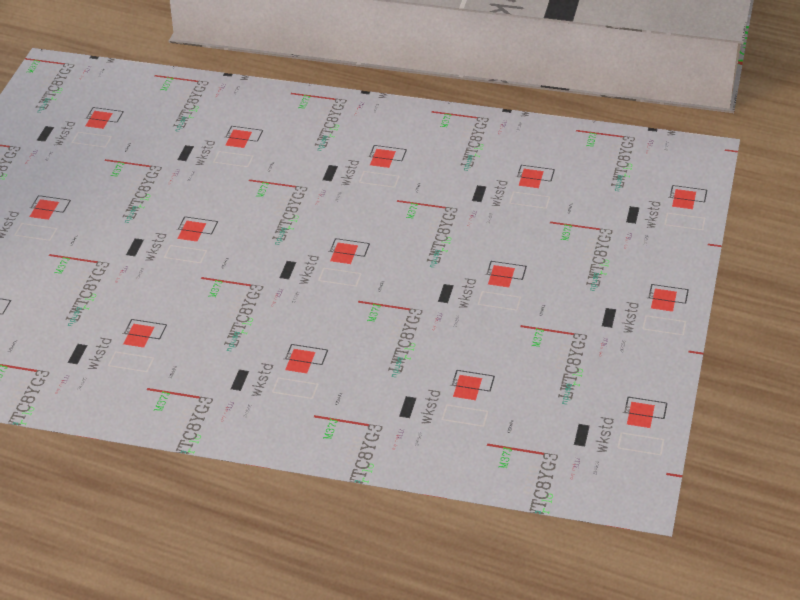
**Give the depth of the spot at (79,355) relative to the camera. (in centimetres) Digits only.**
63.6

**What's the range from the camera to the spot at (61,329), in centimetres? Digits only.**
64.6

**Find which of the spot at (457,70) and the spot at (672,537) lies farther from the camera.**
spot at (457,70)

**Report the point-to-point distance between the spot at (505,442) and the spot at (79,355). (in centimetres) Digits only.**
15.2

